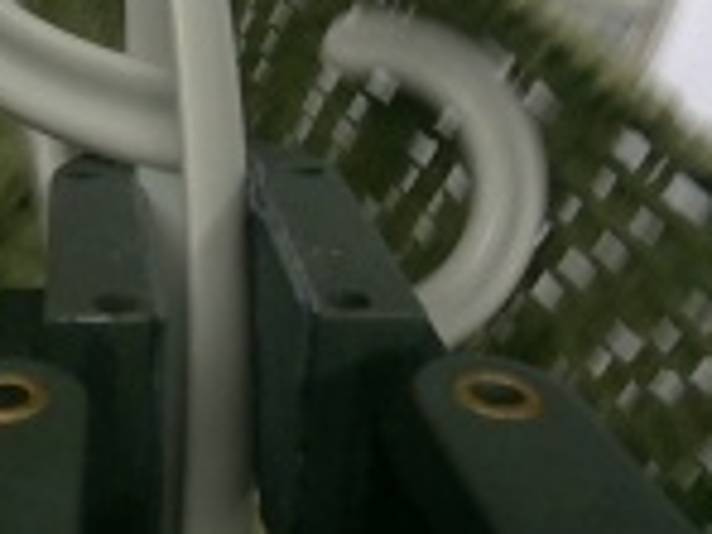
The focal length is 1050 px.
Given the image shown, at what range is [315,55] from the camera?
220 millimetres

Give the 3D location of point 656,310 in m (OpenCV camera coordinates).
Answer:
(0.051, 0.007, 0.204)

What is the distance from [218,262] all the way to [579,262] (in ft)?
0.439

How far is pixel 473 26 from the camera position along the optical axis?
184mm

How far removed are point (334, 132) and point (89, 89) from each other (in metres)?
0.146

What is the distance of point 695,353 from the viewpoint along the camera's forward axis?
0.671 feet

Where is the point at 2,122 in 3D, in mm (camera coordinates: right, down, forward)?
(-92, -37, 261)

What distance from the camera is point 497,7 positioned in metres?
0.178

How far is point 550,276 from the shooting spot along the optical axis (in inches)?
8.56

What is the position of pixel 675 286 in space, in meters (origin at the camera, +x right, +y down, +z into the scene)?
(0.052, 0.003, 0.196)

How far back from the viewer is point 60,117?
87mm

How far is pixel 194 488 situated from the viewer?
90 mm

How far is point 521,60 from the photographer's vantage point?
0.181 metres

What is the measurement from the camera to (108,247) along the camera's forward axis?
0.077 m
